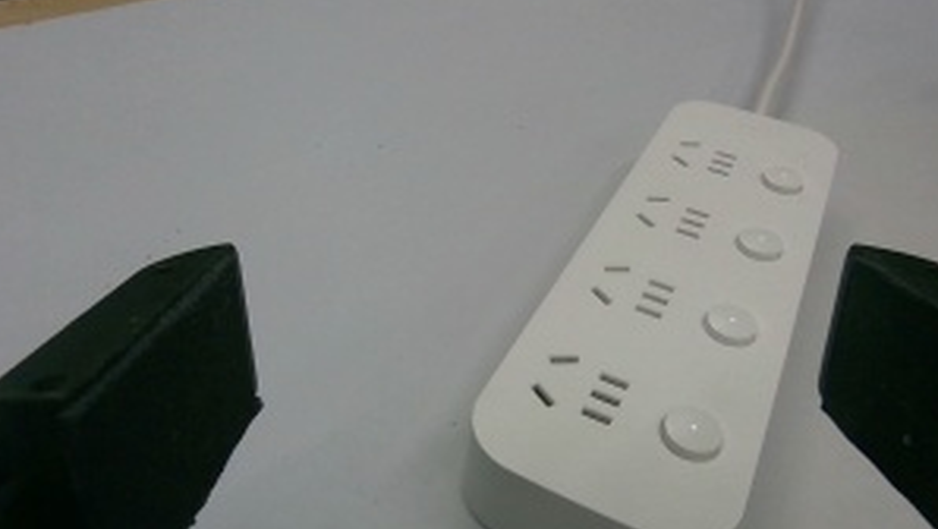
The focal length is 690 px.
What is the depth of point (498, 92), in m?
0.356
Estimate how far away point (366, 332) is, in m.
0.228
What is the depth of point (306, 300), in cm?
23.7
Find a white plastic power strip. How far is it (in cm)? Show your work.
Location: (621, 410)
Edge pixels: (526, 327), (772, 394)
Apparent size = sqrt((772 - 526)**2 + (394 - 327)**2) = 255 px
Real size ~ 6.7 cm
Distance from the camera = focal length * real size / apparent size = 690 * 6.7 / 255 = 18.1 cm
